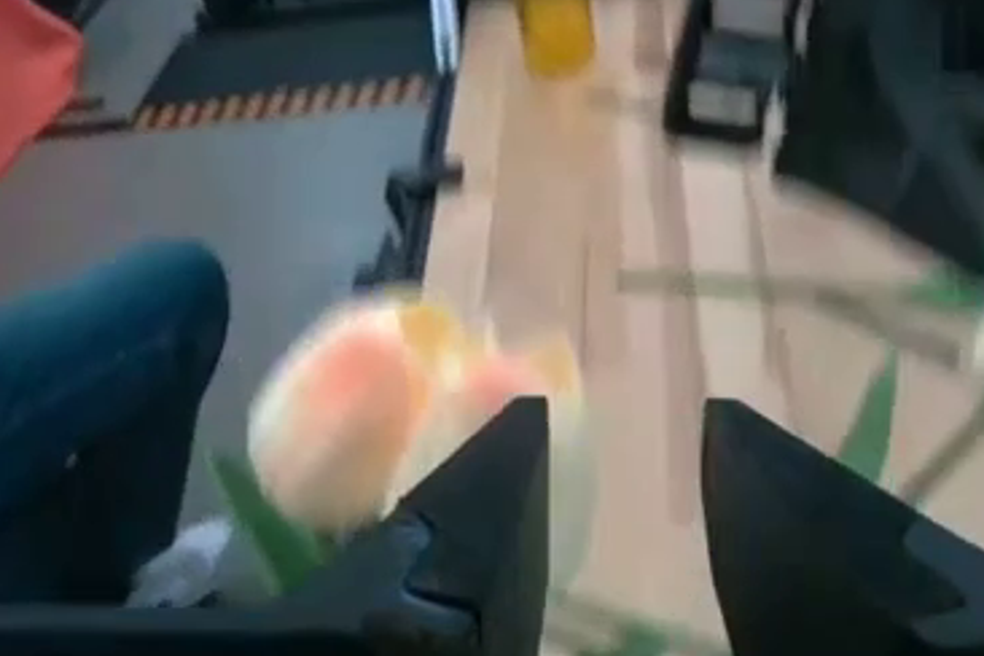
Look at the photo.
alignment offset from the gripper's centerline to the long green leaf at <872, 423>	right 17cm and down 19cm
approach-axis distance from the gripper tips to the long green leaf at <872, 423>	33cm
